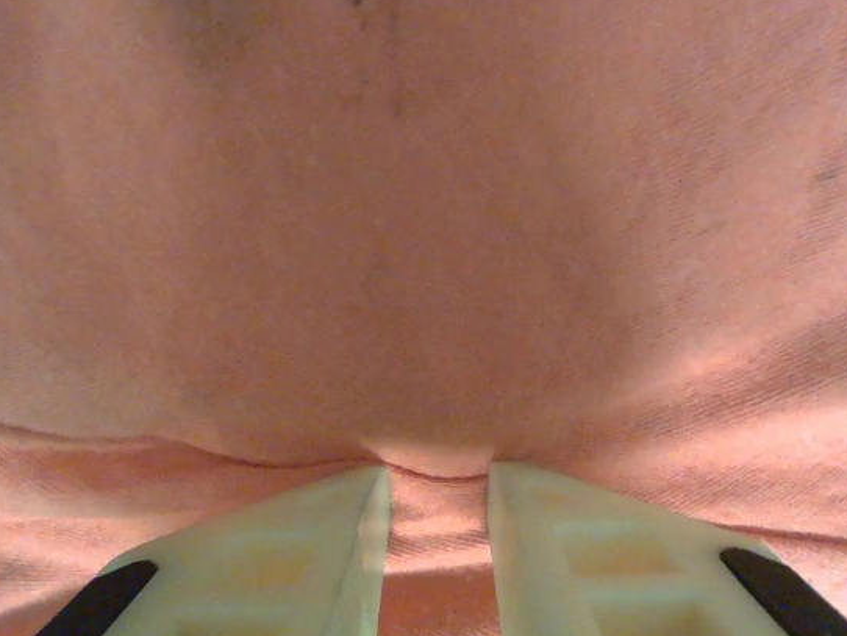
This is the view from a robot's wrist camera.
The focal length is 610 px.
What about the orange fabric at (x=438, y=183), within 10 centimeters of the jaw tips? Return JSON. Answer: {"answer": true}
